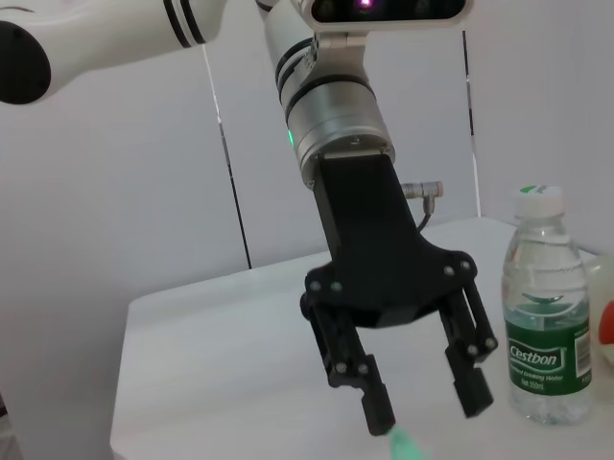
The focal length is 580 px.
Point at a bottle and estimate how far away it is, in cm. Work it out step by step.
Location: (547, 335)
Edge pixels: (542, 185), (549, 423)
Apparent span = sqrt((549 - 542)^2 + (423 - 185)^2) = 238 px
Real span ≈ 17.8 cm
Depth = focal length * real span / apparent span = 580 * 17.8 / 238 = 43.4 cm
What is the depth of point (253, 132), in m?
0.893
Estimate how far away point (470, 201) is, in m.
0.990
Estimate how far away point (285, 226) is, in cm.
94.3
